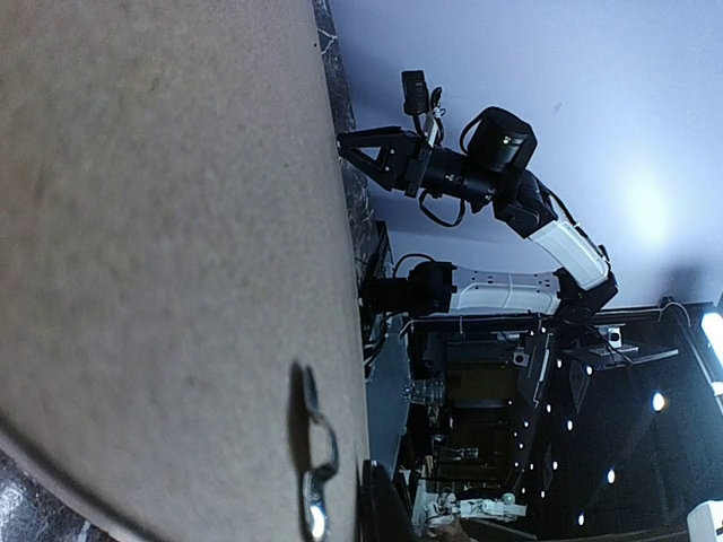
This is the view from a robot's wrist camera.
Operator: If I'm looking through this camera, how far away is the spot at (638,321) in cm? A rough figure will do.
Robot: 82 cm
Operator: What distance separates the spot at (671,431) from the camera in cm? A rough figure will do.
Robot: 266 cm
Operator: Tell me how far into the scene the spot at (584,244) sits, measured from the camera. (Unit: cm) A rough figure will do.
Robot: 51 cm
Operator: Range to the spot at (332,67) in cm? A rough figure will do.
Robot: 57 cm
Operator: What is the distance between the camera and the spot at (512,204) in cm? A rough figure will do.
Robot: 45 cm
